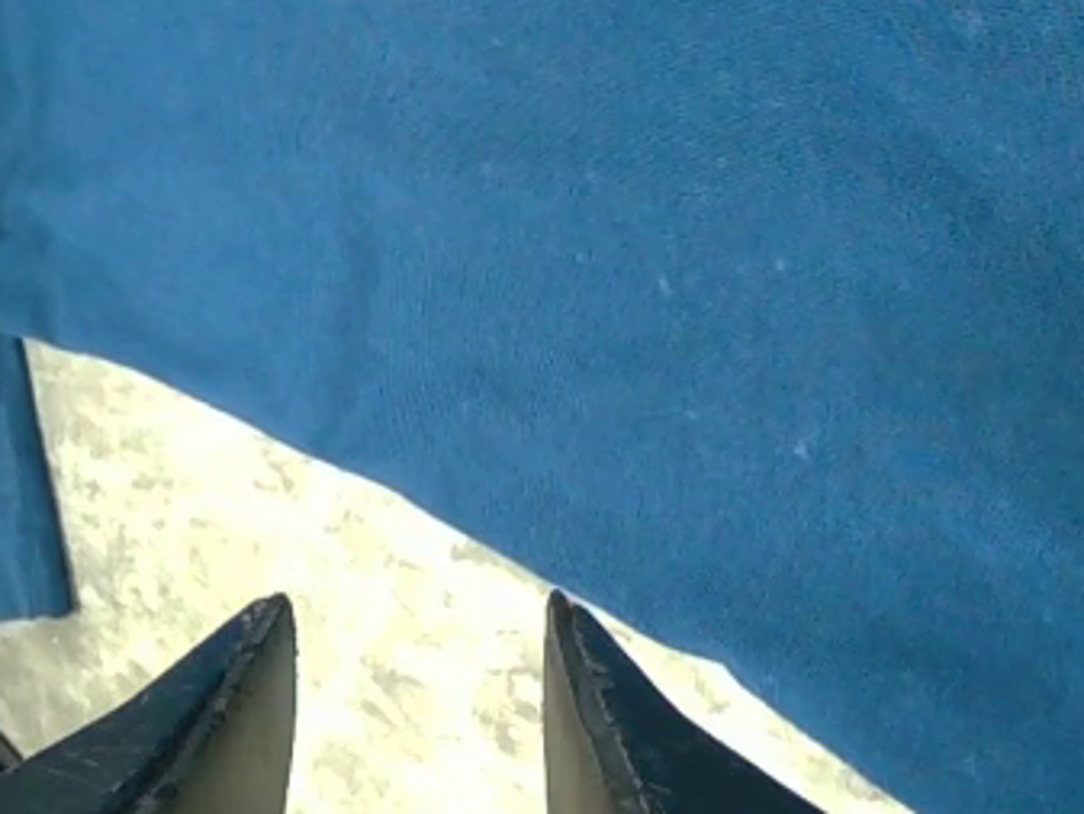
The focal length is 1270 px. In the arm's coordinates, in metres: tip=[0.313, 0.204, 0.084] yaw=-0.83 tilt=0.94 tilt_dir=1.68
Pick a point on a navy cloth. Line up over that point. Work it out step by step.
Navy cloth: at (844, 175)
Spot straight below the gripper: (772, 479)
Offset right in the picture ≈ 0.008 m
Offset up in the picture ≈ 0.046 m
Picture right, in the arm's axes = (cos(yaw), sin(yaw)) = (cos(-0.83), sin(-0.83)) = (0.675, -0.738)
Picture up, in the arm's axes = (-sin(yaw), cos(yaw)) = (0.738, 0.675)
Move = offset right × picture right + offset up × picture up = 0.008 × (0.675, -0.738) + 0.046 × (0.738, 0.675) = (0.039, 0.025) m
Target = tip + move = (0.313, 0.204) + (0.039, 0.025) = (0.352, 0.229) m
Length of the move = √(0.039² + 0.025²) = 0.046 m
Lined up already (within 0.02 m)? 0.046 ≥ 0.02, so no
